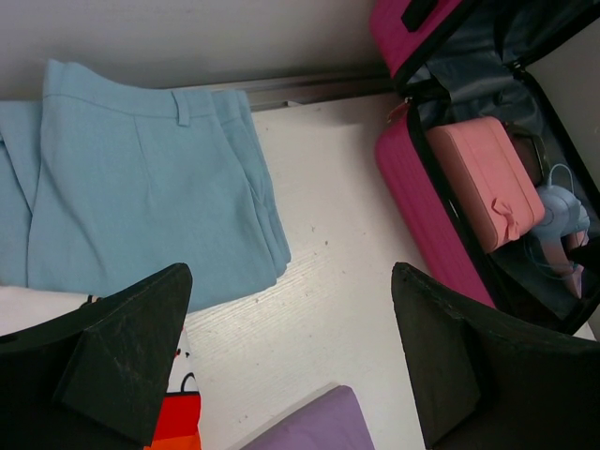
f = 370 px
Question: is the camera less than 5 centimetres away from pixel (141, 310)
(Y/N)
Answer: N

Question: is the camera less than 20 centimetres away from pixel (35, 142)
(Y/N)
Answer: N

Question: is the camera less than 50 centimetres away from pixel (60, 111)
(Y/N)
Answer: Y

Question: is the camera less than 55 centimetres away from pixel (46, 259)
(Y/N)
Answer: Y

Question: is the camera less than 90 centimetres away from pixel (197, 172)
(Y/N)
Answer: Y

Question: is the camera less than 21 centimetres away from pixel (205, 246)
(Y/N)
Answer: N

